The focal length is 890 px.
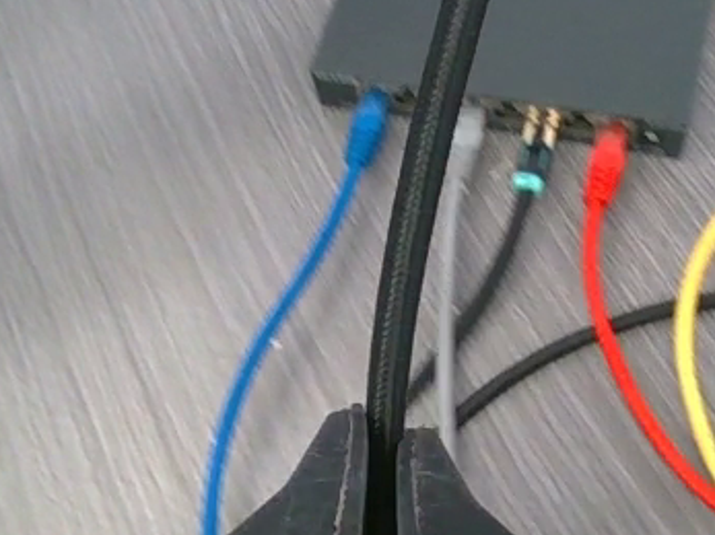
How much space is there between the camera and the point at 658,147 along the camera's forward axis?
363mm

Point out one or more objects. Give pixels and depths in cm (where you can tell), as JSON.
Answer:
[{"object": "black braided cable", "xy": [433, 155]}, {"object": "black switch", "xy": [516, 19], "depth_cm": 38.2}]

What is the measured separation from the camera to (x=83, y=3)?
465 mm

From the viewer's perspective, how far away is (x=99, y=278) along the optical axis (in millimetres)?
391

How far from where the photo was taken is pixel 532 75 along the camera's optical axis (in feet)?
1.207

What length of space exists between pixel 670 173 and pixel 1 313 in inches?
11.42

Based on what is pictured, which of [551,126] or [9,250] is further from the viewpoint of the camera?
[9,250]

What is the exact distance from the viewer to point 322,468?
0.387 ft

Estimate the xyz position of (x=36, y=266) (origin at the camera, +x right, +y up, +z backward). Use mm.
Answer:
(-141, 0, -400)

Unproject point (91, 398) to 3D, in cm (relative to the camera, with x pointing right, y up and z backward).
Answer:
(-10.8, -5.4, -36.6)

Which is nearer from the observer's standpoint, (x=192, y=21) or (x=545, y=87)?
(x=545, y=87)

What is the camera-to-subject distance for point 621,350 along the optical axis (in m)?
0.321

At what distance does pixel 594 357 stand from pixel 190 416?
0.525 feet

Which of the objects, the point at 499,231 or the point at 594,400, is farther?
the point at 499,231

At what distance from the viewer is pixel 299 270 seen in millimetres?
352

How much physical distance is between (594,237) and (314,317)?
0.379ft

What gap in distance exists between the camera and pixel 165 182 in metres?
0.407

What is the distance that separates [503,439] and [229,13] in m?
0.249
